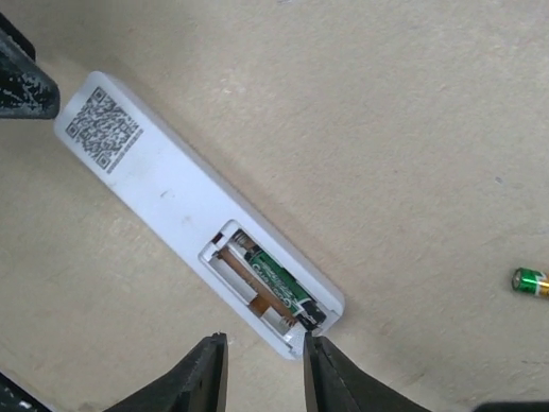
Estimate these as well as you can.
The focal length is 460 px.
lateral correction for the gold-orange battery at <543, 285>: right
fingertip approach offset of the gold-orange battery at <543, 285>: 4 centimetres
